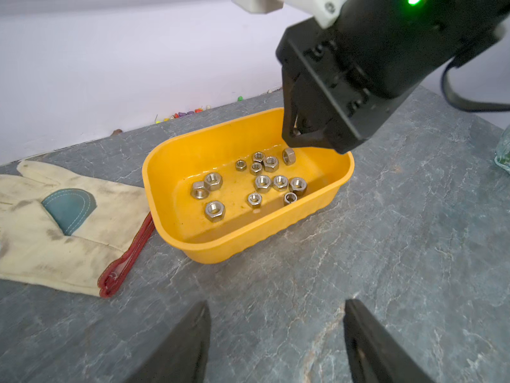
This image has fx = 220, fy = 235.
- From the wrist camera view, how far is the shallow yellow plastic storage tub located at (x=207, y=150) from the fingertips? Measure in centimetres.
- about 26.5 centimetres
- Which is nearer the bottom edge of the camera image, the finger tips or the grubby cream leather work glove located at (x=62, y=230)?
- the finger tips
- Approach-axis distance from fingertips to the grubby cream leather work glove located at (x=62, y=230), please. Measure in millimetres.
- about 148 millimetres
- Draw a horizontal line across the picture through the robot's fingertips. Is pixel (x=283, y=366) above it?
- no
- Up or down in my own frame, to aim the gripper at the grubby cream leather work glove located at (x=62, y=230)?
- down
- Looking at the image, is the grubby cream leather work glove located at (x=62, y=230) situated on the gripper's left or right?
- left
